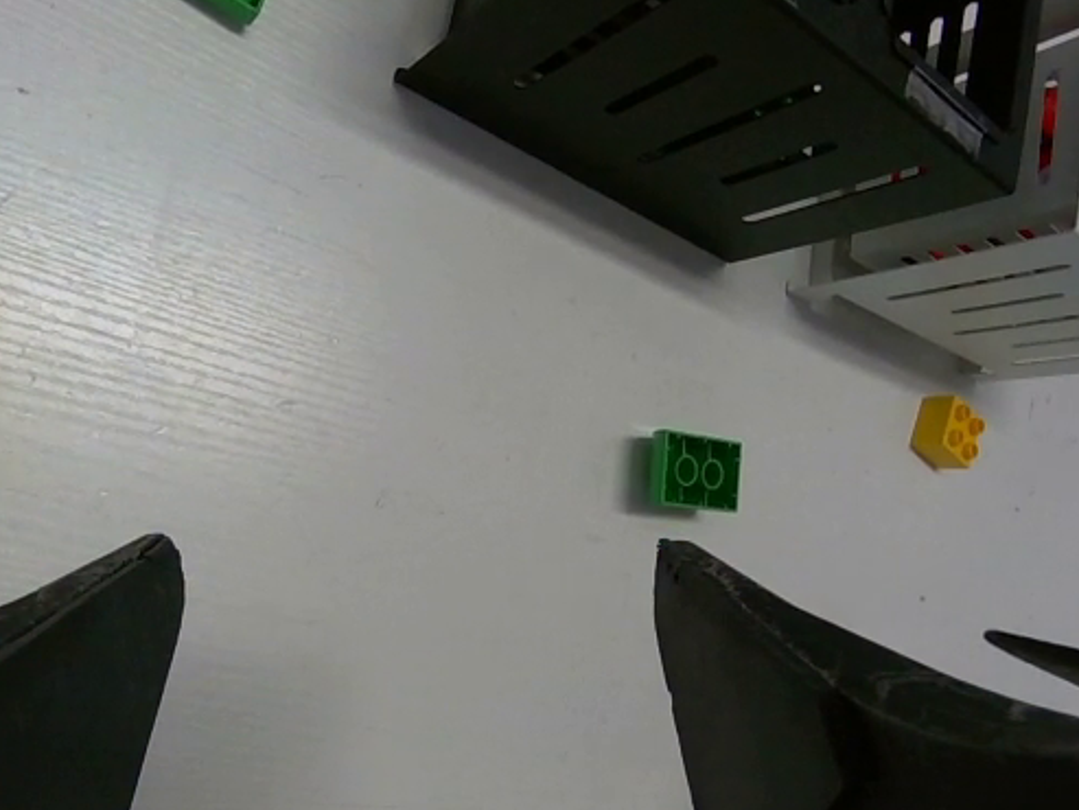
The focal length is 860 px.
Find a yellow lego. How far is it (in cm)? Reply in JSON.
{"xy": [946, 436], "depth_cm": 47.9}
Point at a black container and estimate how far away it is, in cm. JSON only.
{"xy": [751, 86], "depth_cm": 27.5}
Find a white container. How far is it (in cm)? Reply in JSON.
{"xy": [1034, 283], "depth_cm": 37.6}
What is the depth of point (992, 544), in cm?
53.8
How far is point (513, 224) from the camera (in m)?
0.348
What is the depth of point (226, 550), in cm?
28.6
